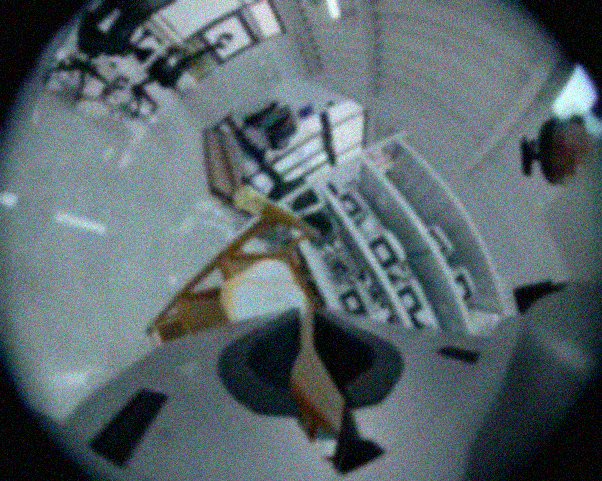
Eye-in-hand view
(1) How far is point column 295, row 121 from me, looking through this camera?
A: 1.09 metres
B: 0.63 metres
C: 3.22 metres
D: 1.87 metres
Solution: C: 3.22 metres
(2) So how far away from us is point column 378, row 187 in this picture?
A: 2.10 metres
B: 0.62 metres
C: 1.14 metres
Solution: C: 1.14 metres
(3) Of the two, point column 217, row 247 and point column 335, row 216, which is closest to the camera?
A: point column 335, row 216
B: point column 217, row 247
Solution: B: point column 217, row 247
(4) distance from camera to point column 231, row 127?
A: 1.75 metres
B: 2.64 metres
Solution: B: 2.64 metres
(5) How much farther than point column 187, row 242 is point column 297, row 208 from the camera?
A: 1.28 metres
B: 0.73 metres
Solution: B: 0.73 metres
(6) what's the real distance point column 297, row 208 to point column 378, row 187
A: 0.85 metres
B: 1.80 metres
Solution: A: 0.85 metres
